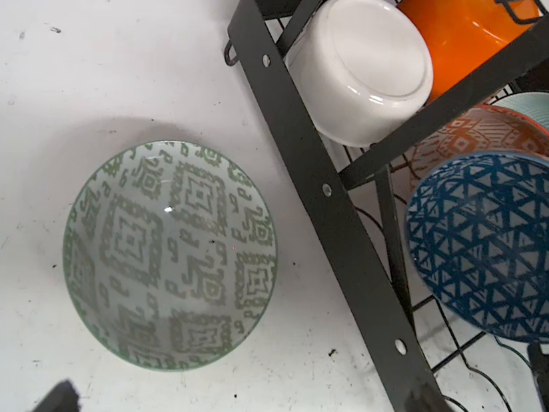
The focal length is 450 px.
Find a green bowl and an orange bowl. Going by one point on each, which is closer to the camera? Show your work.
Green bowl: pixel (169, 255), depth ≈ 29.1 cm
Orange bowl: pixel (467, 22), depth ≈ 34.8 cm
Depths: 29.1 < 34.8
Closer to the camera: green bowl
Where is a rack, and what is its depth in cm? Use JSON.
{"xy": [329, 195], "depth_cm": 30.9}
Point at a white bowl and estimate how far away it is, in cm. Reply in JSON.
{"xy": [364, 71], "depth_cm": 31.8}
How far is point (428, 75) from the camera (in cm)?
33.8
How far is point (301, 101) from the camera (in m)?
0.310
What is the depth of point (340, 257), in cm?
31.6
